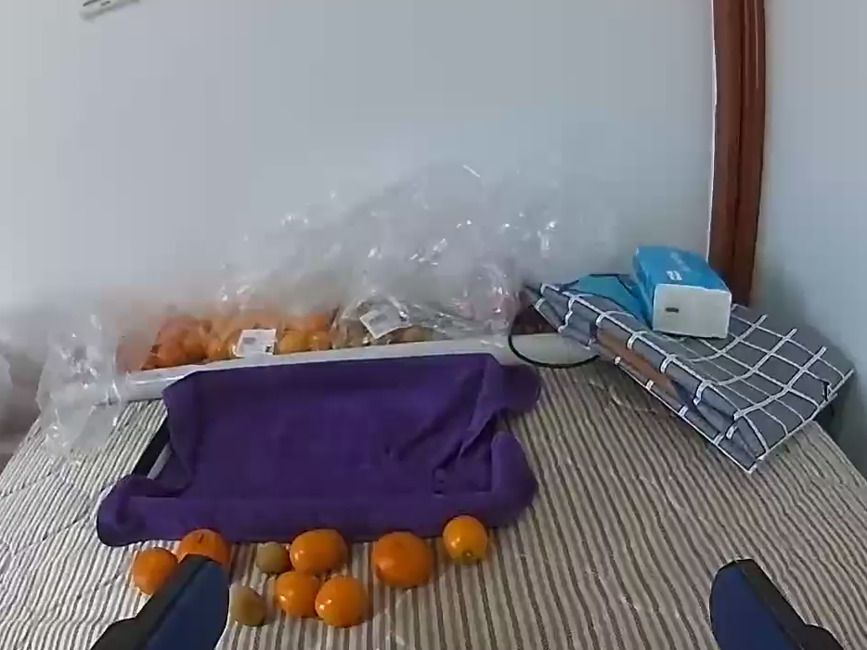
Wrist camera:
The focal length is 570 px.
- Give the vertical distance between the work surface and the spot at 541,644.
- 0 mm
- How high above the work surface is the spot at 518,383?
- 21 mm
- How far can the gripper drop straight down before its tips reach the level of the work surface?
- 223 mm
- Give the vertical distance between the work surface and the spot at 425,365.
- 31 mm
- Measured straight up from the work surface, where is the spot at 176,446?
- 20 mm
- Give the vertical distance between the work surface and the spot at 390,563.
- 25 mm
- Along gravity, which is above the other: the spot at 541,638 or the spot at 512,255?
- The spot at 512,255
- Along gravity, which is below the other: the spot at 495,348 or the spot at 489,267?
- The spot at 495,348
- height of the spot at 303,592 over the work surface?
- 19 mm
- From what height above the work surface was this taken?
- 326 mm
